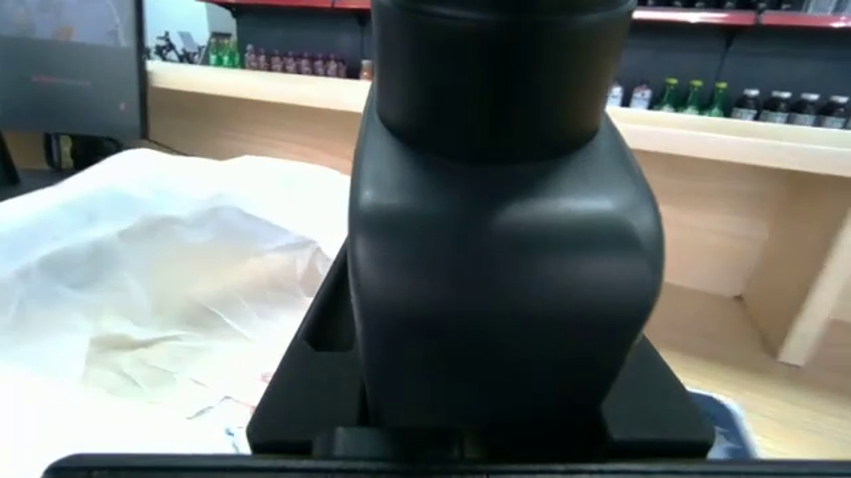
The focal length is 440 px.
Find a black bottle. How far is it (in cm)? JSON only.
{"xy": [507, 243], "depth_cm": 5.1}
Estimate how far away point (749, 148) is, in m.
0.321
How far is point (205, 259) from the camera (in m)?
0.384
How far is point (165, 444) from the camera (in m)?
0.222
